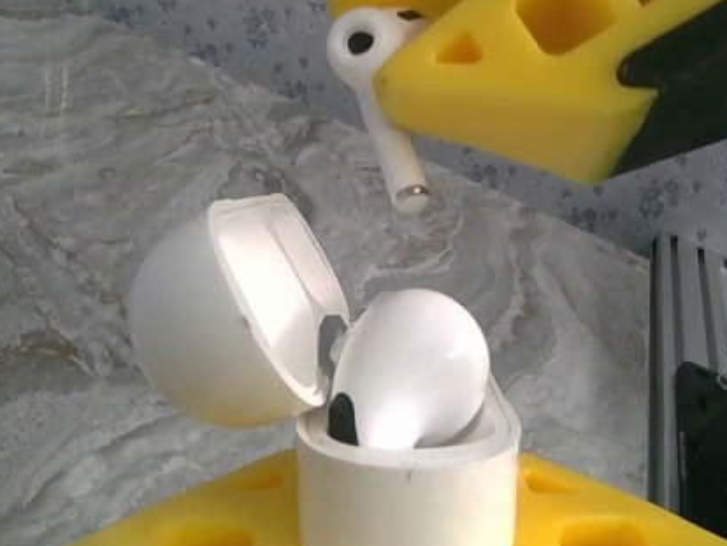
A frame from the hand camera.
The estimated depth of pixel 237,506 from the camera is seven centimetres.
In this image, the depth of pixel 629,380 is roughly fifty-one centimetres.
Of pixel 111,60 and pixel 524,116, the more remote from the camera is pixel 111,60.
